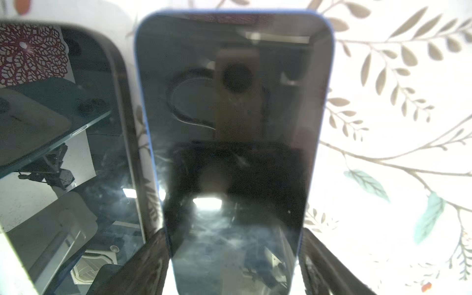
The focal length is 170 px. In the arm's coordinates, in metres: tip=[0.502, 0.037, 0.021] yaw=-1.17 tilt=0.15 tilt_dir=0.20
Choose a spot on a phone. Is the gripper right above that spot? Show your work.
Phone: at (222, 186)
Spot straight below the gripper: (232, 237)
Gap right in the picture ≈ -0.005 m
Gap up in the picture ≈ 0.037 m
Picture right, in the arm's axes = (cos(yaw), sin(yaw)) = (cos(-1.17), sin(-1.17)) = (0.390, -0.921)
Picture up, in the arm's axes = (-sin(yaw), cos(yaw)) = (0.921, 0.390)
Move = gap right * picture right + gap up * picture up = -0.005 * (0.390, -0.921) + 0.037 * (0.921, 0.390) = (0.032, 0.019) m
Target = tip + move = (0.502, 0.037) + (0.032, 0.019) = (0.534, 0.056) m
Distance to move = sqrt(0.032^2 + 0.019^2) = 0.037 m
Lined up (within 0.02 m)? 0.037 >= 0.02, so no
